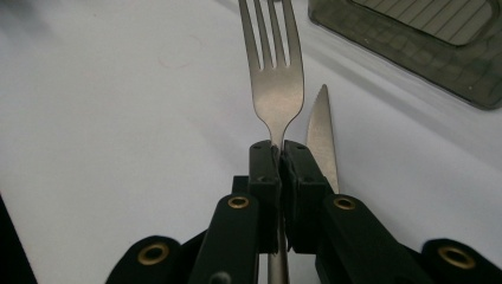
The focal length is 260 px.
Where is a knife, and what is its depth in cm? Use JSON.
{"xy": [322, 139], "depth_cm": 16.2}
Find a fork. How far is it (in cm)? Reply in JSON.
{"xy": [272, 76], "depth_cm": 11.9}
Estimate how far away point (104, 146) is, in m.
0.188
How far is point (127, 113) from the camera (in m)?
0.199
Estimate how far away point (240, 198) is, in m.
0.073
